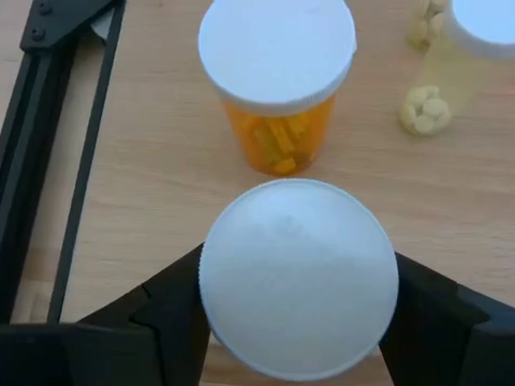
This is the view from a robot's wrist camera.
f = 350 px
Quick sanity check: is the white-capped bottle located at (298, 279) closer than 21 millimetres to the end effector tips? Reply YES or NO. -> NO
